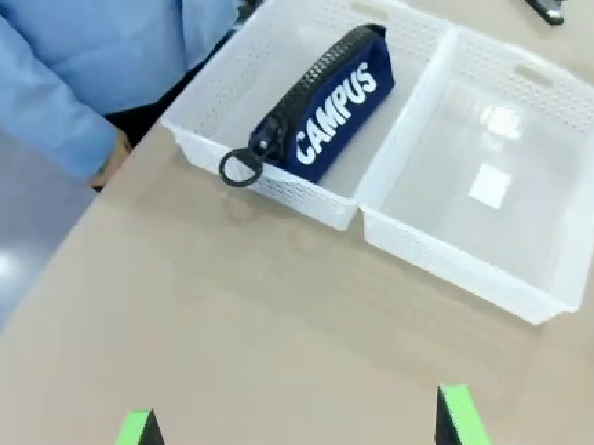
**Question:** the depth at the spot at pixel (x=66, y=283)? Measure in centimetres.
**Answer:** The spot at pixel (x=66, y=283) has a depth from the camera of 48.2 cm.

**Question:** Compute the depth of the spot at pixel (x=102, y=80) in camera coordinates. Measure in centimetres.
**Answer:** The distance between the lens and the spot at pixel (x=102, y=80) is 61.4 cm.

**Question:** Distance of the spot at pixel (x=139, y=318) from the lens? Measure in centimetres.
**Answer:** The z-distance from the camera to the spot at pixel (x=139, y=318) is 46.2 cm.

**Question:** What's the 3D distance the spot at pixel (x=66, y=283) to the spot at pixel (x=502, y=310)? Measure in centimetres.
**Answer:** As the crow flies, the spot at pixel (x=66, y=283) to the spot at pixel (x=502, y=310) is 44.3 cm.

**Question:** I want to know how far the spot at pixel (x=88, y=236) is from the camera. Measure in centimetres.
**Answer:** The spot at pixel (x=88, y=236) appears at a camera distance of 50.7 cm.

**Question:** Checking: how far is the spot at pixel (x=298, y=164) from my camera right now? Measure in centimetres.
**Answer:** The spot at pixel (x=298, y=164) appears at a camera distance of 50.2 cm.

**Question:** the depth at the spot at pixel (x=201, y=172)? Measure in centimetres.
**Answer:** The depth of the spot at pixel (x=201, y=172) is 54.2 cm.

